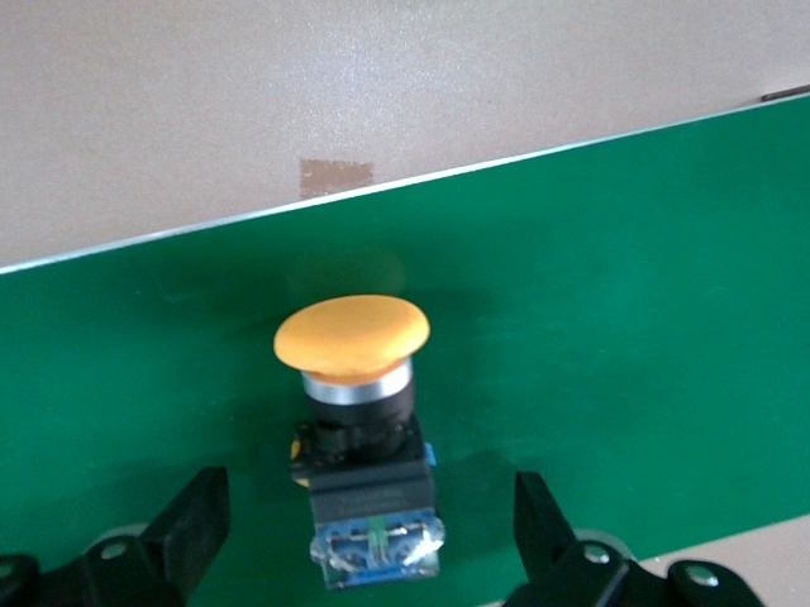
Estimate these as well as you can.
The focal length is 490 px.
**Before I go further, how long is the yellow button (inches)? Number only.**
1.5

